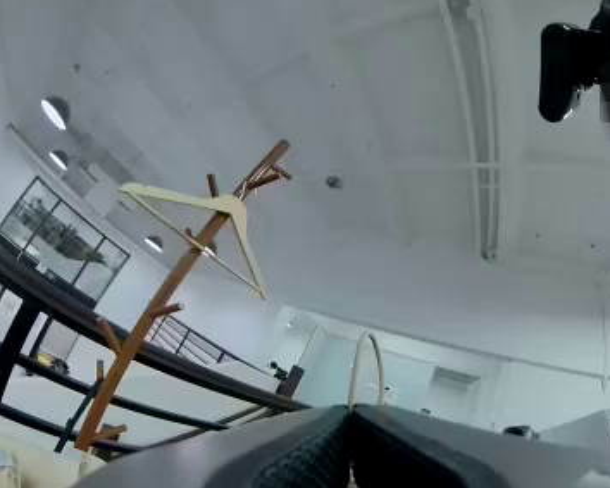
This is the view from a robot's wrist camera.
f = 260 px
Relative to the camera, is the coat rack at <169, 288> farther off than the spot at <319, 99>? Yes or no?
no
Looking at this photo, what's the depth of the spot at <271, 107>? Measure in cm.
319.9 centimeters
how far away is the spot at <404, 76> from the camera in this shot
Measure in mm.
2078 millimeters
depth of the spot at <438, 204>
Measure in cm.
293.6 centimeters
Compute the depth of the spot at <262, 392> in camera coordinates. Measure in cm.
124.6 centimeters
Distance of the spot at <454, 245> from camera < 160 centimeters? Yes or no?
no
